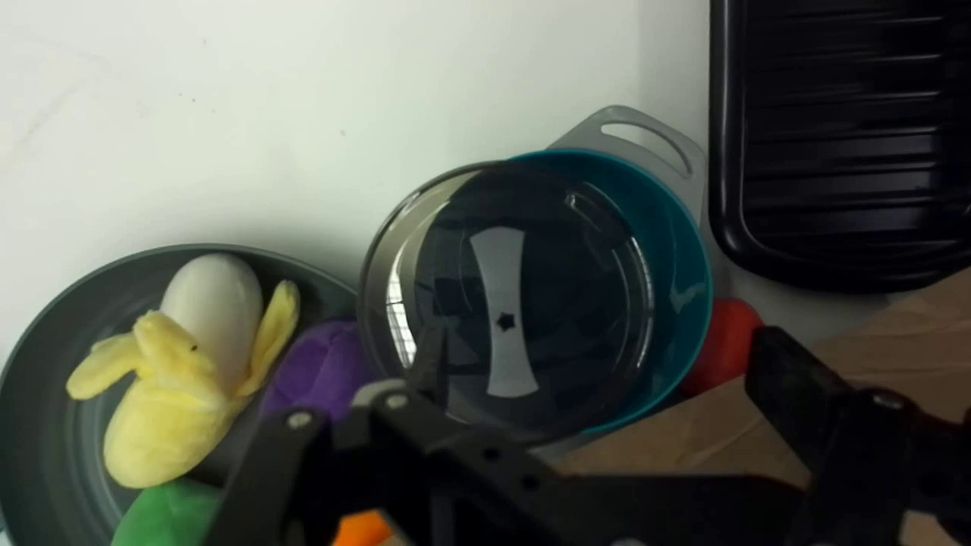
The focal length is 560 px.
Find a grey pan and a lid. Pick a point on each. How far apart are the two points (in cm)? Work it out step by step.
Grey pan: at (65, 503), depth ≈ 31.6 cm
Lid: at (507, 266), depth ≈ 19.7 cm
Gap in the image plane ≈ 28.0 cm
Depth gap = 31.6 - 19.7 = 11.9 cm
Straight-line distance = sqrt(gap in the image plane^2 + depth gap^2) = sqrt(28.0^2 + 11.9^2) = 30.4 cm
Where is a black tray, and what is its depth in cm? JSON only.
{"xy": [840, 171], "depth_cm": 27.6}
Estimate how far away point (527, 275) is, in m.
0.200
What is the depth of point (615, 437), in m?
0.218
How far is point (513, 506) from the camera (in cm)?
8.0
